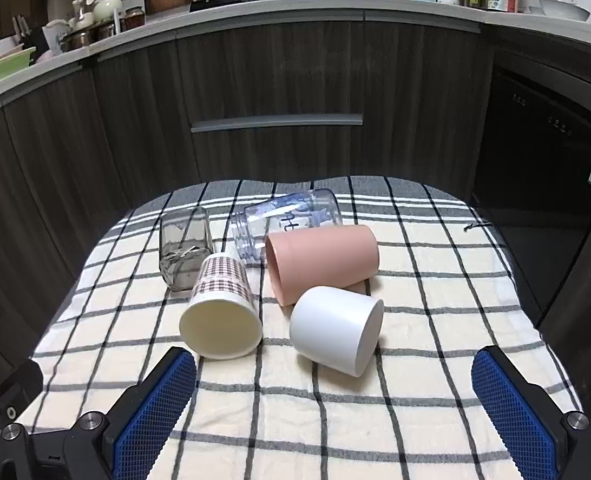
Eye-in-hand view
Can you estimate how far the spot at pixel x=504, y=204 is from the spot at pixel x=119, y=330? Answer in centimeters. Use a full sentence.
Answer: The direct distance between the spot at pixel x=119, y=330 and the spot at pixel x=504, y=204 works out to 95.2 cm.
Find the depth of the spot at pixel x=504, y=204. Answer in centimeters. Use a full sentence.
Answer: Looking through the camera, the spot at pixel x=504, y=204 is about 81.2 cm away.
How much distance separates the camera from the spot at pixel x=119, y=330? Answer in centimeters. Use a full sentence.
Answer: The camera is separated from the spot at pixel x=119, y=330 by 32.6 cm.
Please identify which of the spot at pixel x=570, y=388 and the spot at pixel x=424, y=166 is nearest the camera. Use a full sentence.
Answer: Between the spot at pixel x=570, y=388 and the spot at pixel x=424, y=166, the lens is nearest to the spot at pixel x=570, y=388.
